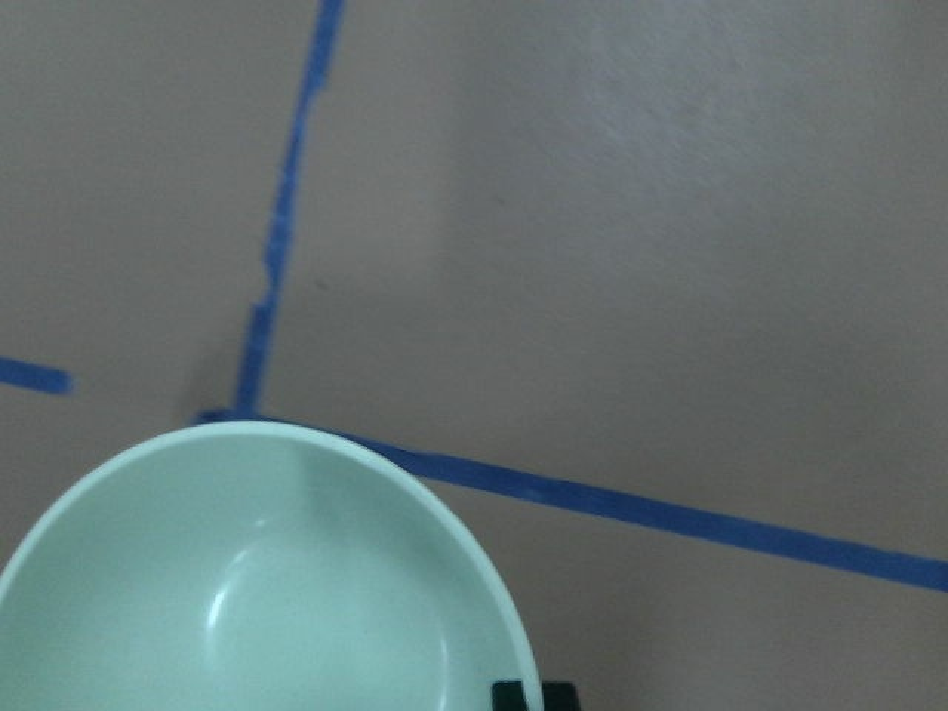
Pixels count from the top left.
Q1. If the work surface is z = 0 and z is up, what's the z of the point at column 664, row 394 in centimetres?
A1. 0.0 centimeters.

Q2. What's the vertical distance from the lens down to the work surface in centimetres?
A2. 24.7 centimeters.

